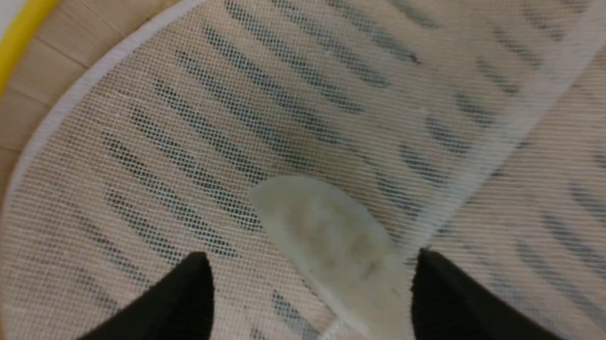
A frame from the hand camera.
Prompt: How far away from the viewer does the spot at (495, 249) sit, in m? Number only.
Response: 0.146

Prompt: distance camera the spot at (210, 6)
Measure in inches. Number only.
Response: 6.5

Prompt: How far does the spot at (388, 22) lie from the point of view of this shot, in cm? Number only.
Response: 16.2

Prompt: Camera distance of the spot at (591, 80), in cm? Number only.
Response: 15.0

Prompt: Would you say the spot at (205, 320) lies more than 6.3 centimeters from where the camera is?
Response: yes

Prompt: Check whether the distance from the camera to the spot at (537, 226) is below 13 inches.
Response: yes

